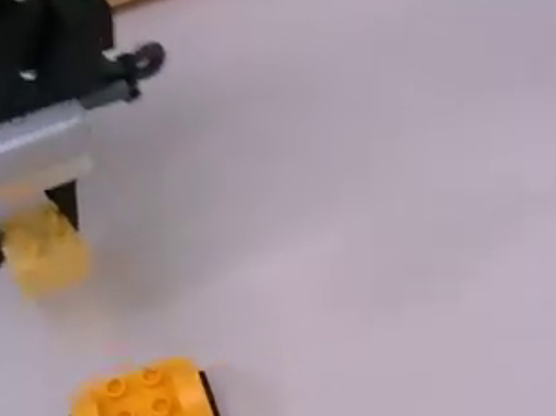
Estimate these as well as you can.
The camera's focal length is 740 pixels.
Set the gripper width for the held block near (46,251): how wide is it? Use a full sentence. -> Width-wise, the held block near (46,251) comes in at 0.034 m.
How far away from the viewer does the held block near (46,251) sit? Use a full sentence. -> From where the picture was taken, the held block near (46,251) is about 0.317 m away.
